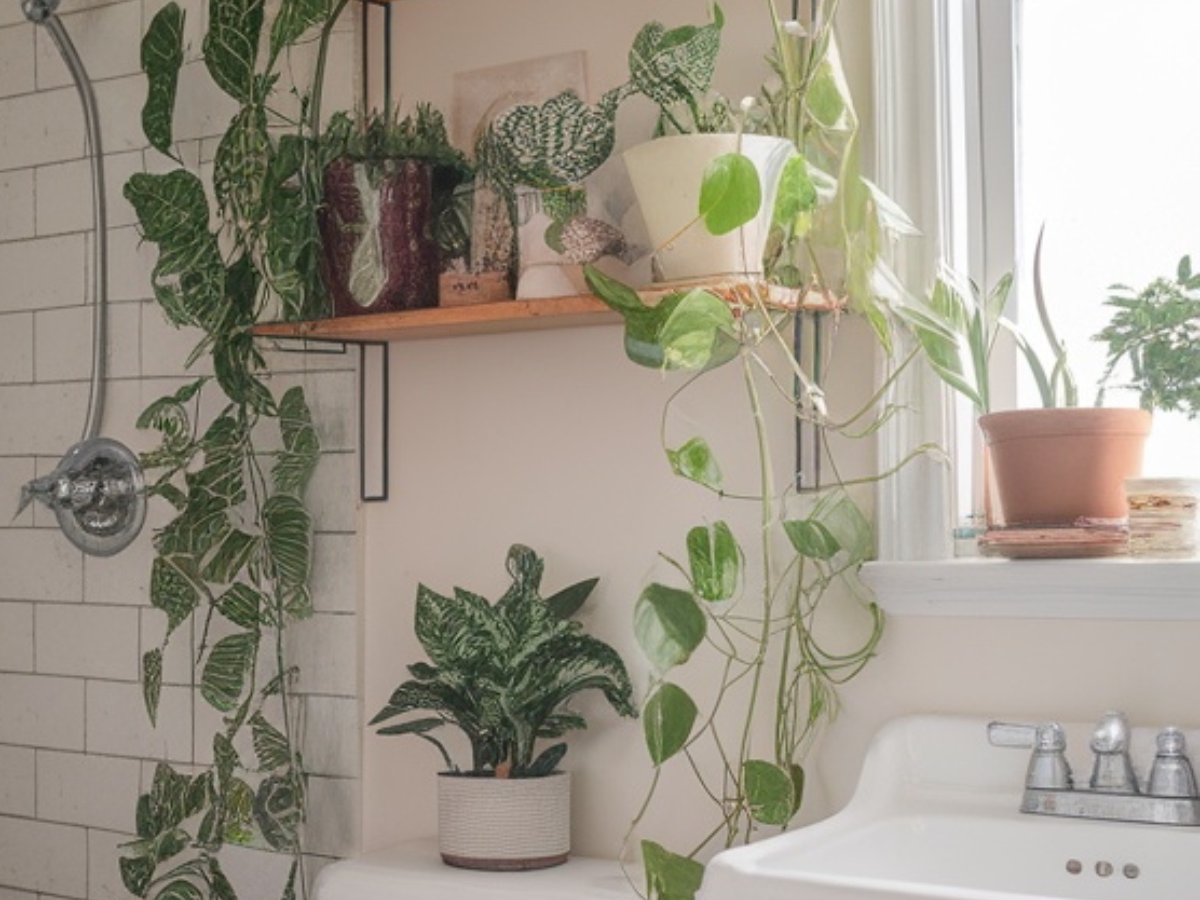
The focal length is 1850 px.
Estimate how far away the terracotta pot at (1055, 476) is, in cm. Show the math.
Endpoints: (979, 428), (1151, 428)
Physical size ≈ 17.3 cm
Size in the image = 1151 - 979 = 172 px
Distance = focal length * physical size / size in the image = 1850 * 17.3 / 172 = 186.1 cm
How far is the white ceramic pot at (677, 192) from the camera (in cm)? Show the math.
Endpoints: (625, 152), (792, 152)
Physical size ≈ 17.5 cm
Size in the image = 792 - 625 = 167 px
Distance = focal length * physical size / size in the image = 1850 * 17.5 / 167 = 193.9 cm
